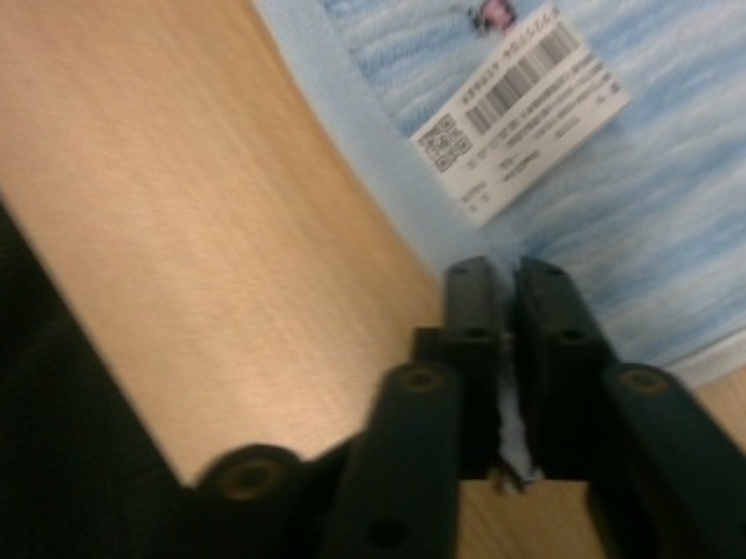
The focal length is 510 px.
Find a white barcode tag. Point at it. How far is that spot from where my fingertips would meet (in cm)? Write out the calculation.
Where the fingertips would meet: pixel (491, 308), depth ~ 11.2 cm
White barcode tag: pixel (518, 110), depth ~ 12.1 cm
Ahead = object depth - fingertip depth = 12.1 - 11.2 = 0.9 cm
Right of the fingertips ~ 0.7 cm
Down from the fingertips ~ -4.7 cm
Total distance = sqrt(ahead**2 + right**2 + down**2) = sqrt(0.9**2 + 0.7**2 + (-4.7)**2) = 4.8 cm
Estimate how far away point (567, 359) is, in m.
0.075
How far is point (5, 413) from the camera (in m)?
0.121
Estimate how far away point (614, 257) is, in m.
0.105
